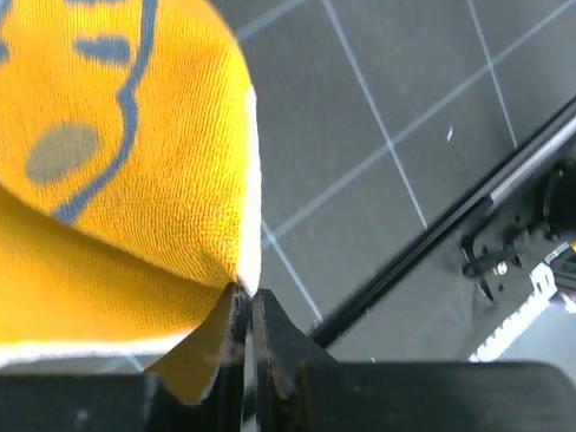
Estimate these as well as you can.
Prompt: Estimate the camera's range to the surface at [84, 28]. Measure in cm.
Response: approx. 18.1 centimetres

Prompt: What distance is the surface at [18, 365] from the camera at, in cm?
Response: approx. 21.9 centimetres

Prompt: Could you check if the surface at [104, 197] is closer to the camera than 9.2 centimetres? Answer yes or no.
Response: no

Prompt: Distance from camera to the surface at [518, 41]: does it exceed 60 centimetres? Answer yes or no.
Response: no

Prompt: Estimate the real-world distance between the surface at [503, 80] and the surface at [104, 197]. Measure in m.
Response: approx. 0.305 metres

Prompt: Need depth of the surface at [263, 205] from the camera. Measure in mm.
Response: approx. 279 millimetres

